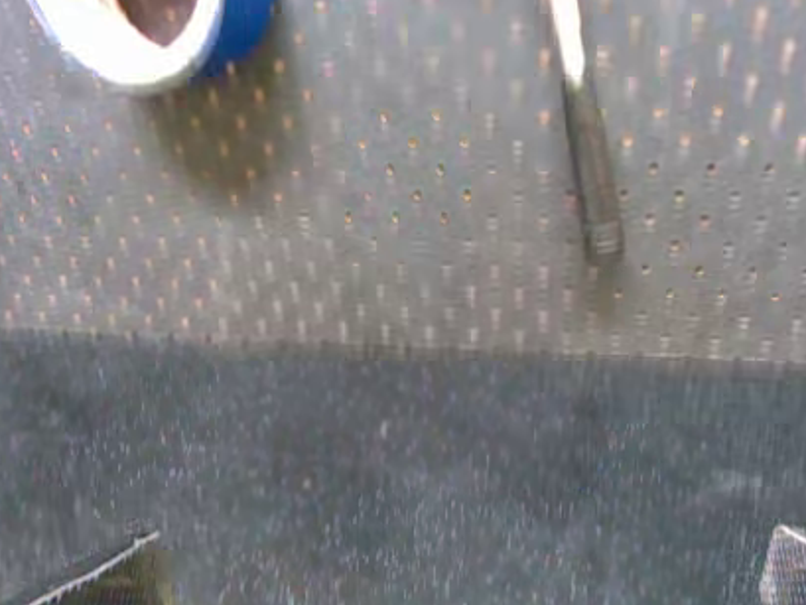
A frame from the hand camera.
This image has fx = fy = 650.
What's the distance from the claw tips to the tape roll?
0.324 meters
